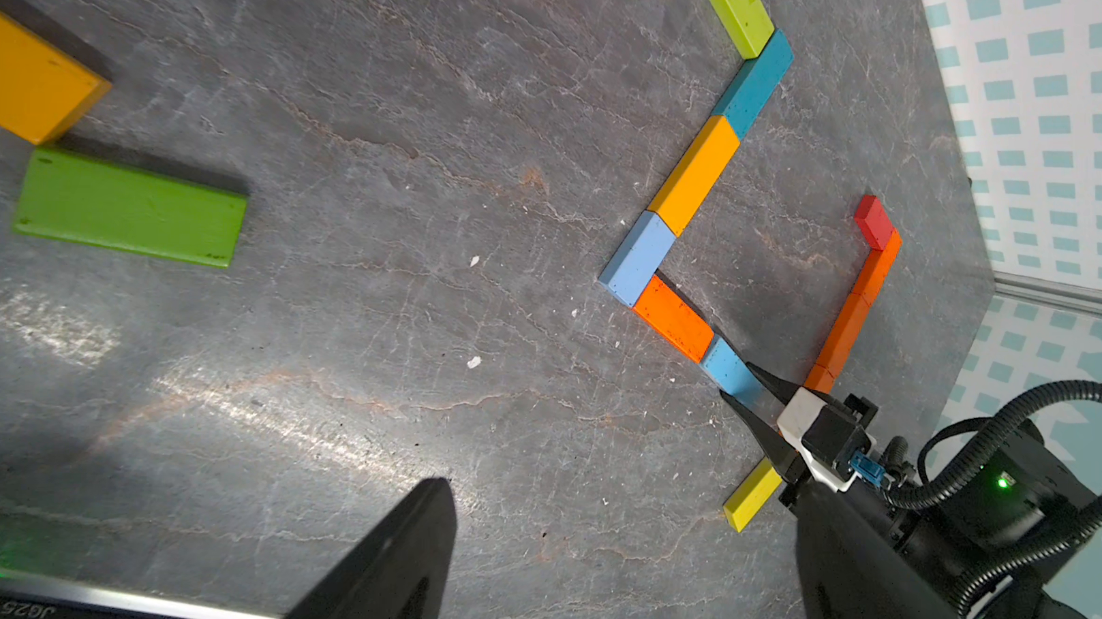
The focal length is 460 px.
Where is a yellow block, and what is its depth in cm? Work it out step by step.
Position in the image: (690, 182)
Opposite edges: (663, 221), (728, 124)
Size in the image = sqrt((728 - 663)^2 + (221 - 124)^2) = 117 px
Physical size ≈ 8.9 cm
Distance = focal length * physical size / size in the image = 460 * 8.9 / 117 = 35.0 cm
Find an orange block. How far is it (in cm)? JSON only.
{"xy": [658, 307], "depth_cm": 34.2}
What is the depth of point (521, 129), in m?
0.274
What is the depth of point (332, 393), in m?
0.239
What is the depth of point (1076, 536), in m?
0.256
